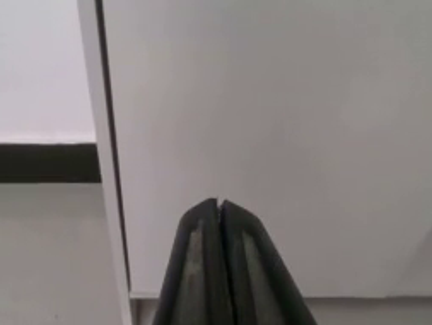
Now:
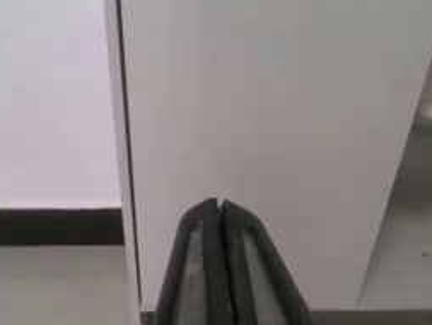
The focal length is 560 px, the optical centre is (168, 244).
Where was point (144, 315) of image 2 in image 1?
[135, 300]
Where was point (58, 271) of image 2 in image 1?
[32, 218]
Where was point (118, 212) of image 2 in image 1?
[101, 150]
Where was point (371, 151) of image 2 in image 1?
out of view
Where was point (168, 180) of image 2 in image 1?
[164, 165]
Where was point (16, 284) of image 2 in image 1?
out of view
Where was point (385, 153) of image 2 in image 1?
out of view
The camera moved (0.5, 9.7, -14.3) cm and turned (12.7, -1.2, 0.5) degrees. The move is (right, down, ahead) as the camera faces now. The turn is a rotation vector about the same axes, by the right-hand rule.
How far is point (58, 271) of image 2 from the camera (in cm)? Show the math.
Match in image 1: (32, 218)
Lens distortion: small
With the camera's turn undone = (32, 218) rotated by (-12.7, 1.2, -0.5) degrees = (43, 344)
Shift in y = 344 - 271 = 73 px
Pixels from centre = 344 - 244 = 100 px
Depth = (focal length * move down - pixels from centre * move ahead) / shift = (560 * 9.7 - 100 * (-14.3)) / 73 = (5432 - (-1430)) / 73 = 6862 / 73 = 94.0 cm
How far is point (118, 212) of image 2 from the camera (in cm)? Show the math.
Match in image 1: (101, 150)
Lens distortion: small
With the camera's turn undone = (101, 150) rotated by (-12.7, 1.2, -0.5) degrees = (113, 276)
Shift in y = 276 - 212 = 64 px
Pixels from centre = 276 - 244 = 32 px
Depth = (focal length * move down - pixels from centre * move ahead) / shift = (560 * 9.7 - 32 * (-14.3)) / 64 = (5432 - (-457.6)) / 64 = 5889.6 / 64 = 92.0 cm
